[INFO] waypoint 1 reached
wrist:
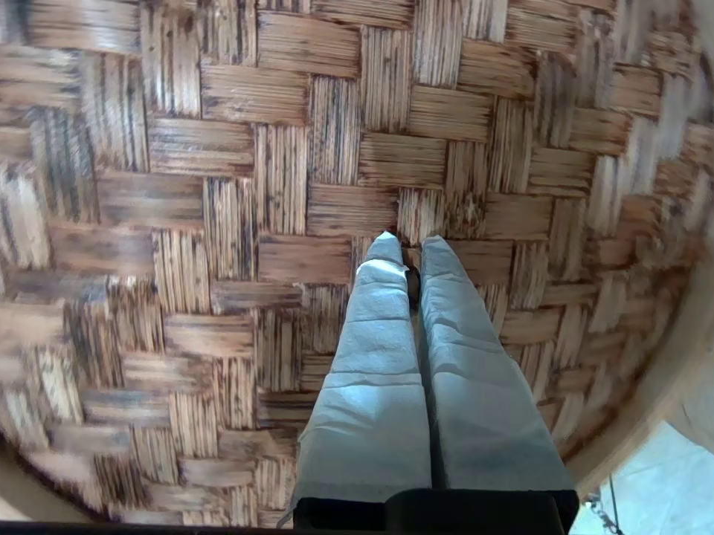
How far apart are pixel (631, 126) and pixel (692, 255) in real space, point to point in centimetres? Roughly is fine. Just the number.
5

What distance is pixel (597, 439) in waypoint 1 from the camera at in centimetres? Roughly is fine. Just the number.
18

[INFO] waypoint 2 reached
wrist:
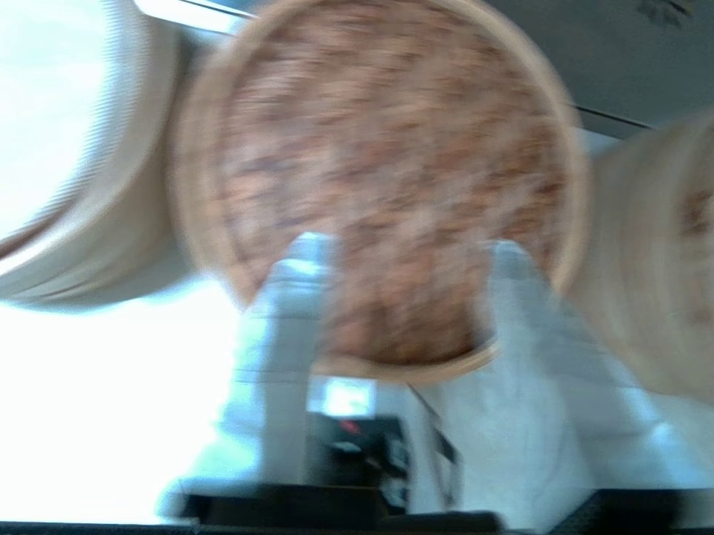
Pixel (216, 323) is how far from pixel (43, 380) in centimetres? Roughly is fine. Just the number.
14

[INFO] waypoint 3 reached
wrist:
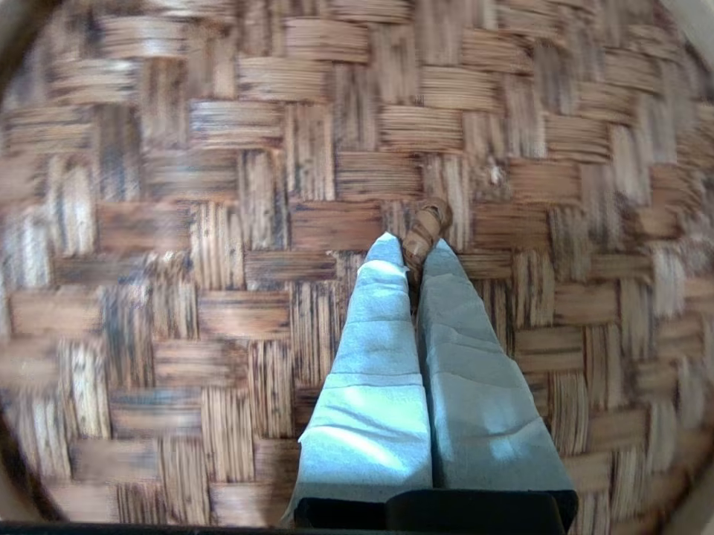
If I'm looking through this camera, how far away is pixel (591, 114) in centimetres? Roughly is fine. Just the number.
16

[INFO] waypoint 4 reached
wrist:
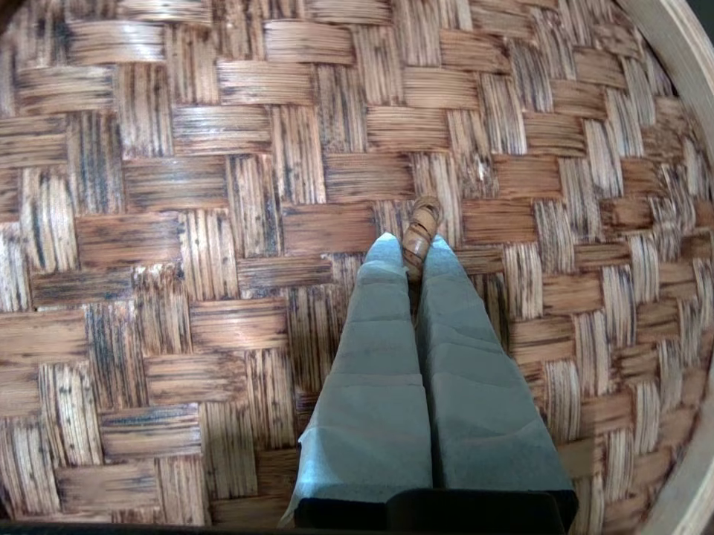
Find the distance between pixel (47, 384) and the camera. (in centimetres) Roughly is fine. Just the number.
13

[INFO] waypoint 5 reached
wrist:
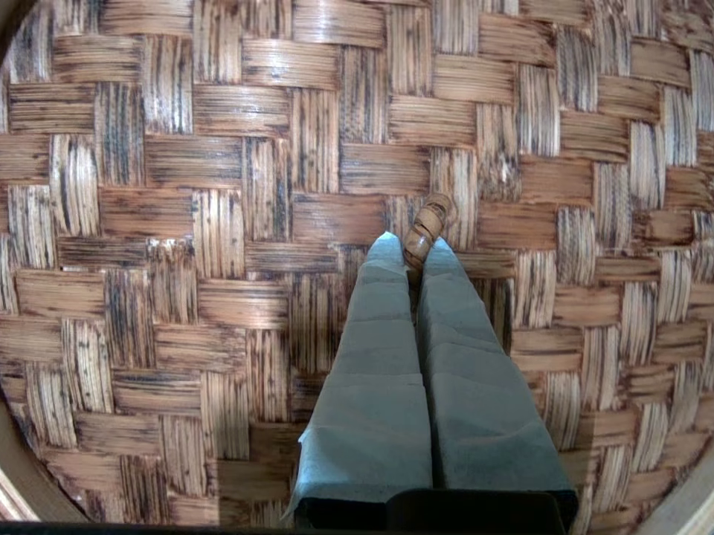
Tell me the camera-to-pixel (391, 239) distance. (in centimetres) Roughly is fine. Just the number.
15

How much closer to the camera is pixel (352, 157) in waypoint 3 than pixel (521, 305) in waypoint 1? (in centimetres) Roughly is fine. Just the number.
2

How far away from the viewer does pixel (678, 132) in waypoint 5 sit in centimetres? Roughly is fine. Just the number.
16

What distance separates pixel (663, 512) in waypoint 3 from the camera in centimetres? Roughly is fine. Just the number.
16

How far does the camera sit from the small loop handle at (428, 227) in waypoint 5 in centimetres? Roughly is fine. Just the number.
15

